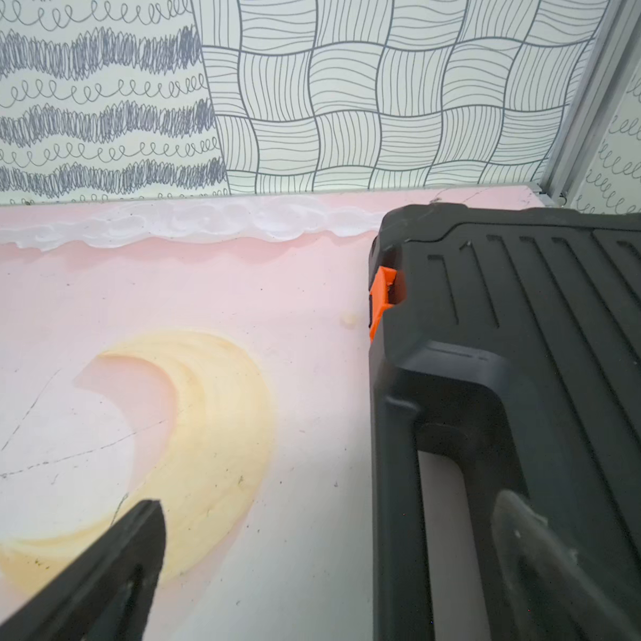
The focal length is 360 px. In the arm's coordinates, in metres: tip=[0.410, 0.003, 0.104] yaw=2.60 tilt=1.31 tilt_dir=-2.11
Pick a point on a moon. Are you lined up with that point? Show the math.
Moon: at (204, 477)
Spot straight below the gripper: (329, 604)
Error right in the image ~ -0.068 m
Error up in the image ~ 0.050 m
Image right, in the arm's axes = (cos(yaw), sin(yaw)) = (cos(2.60), sin(2.60)) = (-0.857, 0.516)
Image up, in the arm's axes = (-sin(yaw), cos(yaw)) = (-0.516, -0.857)
Move = error right * image right + error up * image up = -0.068 * (-0.857, 0.516) + 0.050 * (-0.516, -0.857) = (0.032, -0.078) m
Target = tip + move = (0.410, 0.003) + (0.032, -0.078) = (0.442, -0.075) m
Distance to move = sqrt(0.032**2 + (-0.078)**2) = 0.084 m
Lined up (within 0.02 m)? 0.084 >= 0.02, so no
